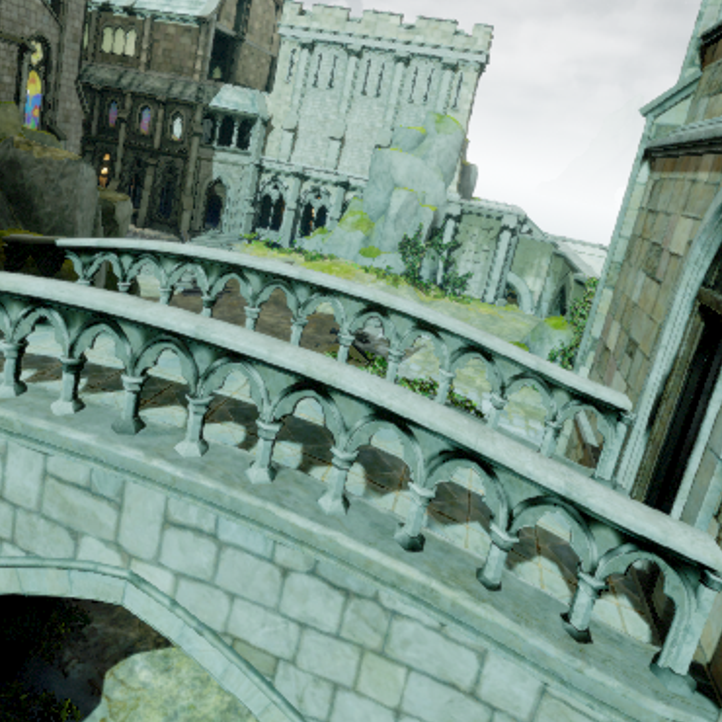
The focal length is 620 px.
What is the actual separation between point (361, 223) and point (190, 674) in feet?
107

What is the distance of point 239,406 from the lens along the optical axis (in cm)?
740

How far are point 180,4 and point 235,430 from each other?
41.4 meters

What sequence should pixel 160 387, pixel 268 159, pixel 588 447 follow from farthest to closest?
pixel 268 159 → pixel 588 447 → pixel 160 387

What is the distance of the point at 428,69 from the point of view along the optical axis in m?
39.0

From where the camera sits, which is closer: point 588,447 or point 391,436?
point 391,436

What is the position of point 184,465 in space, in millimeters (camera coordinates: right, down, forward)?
(-1547, 868, 5420)

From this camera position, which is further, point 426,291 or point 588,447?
point 426,291

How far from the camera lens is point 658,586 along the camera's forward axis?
21.6ft

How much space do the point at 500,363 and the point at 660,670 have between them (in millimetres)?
3553

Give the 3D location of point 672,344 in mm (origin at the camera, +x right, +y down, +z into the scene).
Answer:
(3468, -270, 7662)

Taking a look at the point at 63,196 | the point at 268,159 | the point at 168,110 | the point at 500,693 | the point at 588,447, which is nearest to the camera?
the point at 500,693

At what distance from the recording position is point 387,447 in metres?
7.56

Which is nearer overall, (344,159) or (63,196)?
(63,196)

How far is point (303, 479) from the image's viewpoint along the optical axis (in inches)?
227

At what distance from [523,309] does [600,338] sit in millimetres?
31480

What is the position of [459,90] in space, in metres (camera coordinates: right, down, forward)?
(6.24, -17.52, 39.12)

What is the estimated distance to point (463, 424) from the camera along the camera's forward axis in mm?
5105

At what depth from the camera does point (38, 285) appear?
538 cm

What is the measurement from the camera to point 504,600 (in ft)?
17.5

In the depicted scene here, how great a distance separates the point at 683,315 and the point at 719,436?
196cm

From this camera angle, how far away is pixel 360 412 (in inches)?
206

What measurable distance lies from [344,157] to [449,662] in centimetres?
3942
